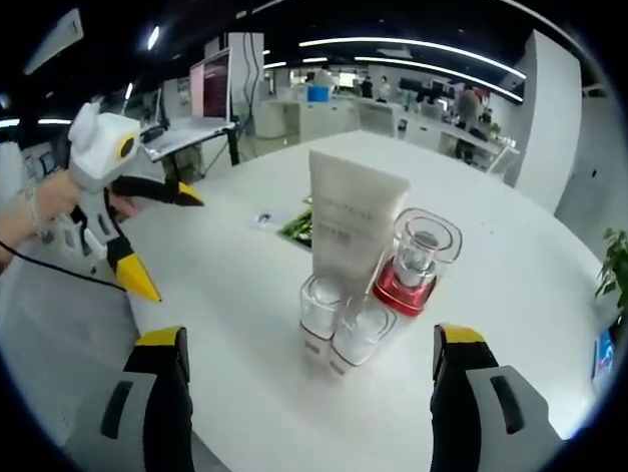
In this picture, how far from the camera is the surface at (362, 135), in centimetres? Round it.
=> 96 centimetres, roughly.
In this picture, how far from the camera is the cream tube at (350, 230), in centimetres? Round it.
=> 13 centimetres, roughly.
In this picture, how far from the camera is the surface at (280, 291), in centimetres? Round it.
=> 27 centimetres, roughly.
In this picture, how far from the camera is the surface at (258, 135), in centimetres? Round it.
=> 341 centimetres, roughly.
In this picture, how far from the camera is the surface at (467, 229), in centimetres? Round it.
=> 38 centimetres, roughly.
